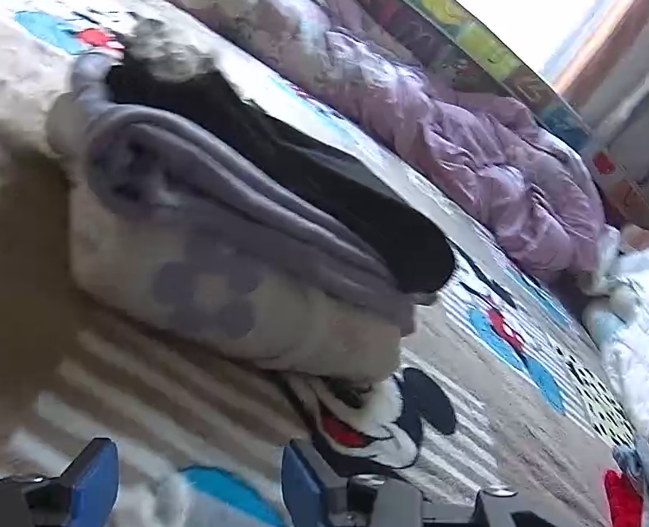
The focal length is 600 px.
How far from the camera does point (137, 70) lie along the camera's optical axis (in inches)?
9.22

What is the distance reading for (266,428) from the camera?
0.852 feet

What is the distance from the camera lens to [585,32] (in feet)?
5.238

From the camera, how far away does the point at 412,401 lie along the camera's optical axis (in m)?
0.374

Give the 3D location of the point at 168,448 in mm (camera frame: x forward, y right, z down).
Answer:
(211, -58, 70)

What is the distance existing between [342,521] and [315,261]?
188 millimetres

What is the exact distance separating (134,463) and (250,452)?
0.060 meters

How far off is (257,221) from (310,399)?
0.339ft

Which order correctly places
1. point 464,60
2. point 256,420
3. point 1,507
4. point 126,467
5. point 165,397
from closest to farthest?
point 1,507 → point 126,467 → point 165,397 → point 256,420 → point 464,60

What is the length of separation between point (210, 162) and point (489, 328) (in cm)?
46.3

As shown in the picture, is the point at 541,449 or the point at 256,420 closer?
the point at 256,420

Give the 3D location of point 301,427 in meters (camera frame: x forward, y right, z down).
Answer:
(0.278, -0.010, 0.078)

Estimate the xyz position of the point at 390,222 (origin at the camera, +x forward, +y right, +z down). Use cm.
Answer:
(32.8, 3.7, -2.3)

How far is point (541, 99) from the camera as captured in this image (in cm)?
140.4

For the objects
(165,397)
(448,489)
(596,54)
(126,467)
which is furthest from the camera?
(596,54)

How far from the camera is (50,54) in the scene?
0.426 metres

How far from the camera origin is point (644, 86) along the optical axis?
1586 mm

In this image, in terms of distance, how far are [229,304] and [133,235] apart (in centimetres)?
5.6

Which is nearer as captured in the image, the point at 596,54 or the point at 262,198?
the point at 262,198

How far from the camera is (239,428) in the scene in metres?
0.248

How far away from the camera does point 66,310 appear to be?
9.03 inches

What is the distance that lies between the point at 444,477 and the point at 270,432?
0.428 ft

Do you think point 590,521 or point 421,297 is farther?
point 590,521
